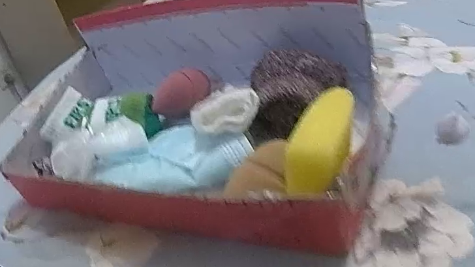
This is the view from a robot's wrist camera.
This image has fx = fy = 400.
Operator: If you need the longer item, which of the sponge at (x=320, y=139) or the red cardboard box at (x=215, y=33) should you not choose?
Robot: the sponge
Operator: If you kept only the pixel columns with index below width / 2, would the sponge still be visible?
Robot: no
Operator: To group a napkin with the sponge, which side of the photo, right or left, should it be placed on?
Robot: right
